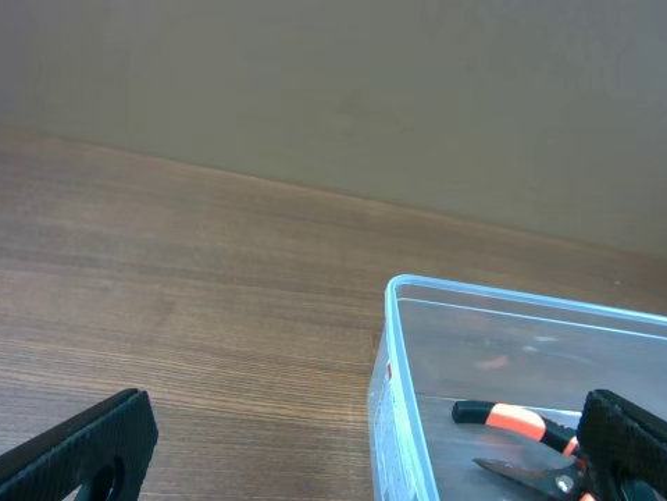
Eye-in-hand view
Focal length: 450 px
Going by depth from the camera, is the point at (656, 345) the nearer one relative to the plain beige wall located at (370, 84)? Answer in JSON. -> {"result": true}
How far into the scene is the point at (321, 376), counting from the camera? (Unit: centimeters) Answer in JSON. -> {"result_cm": 33.4}
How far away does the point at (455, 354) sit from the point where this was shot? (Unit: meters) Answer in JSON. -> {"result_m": 0.321}
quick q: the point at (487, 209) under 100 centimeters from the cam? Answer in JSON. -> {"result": true}
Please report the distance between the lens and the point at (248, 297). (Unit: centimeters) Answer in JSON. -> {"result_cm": 39.6}
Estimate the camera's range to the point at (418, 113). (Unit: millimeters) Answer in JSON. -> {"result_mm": 574}
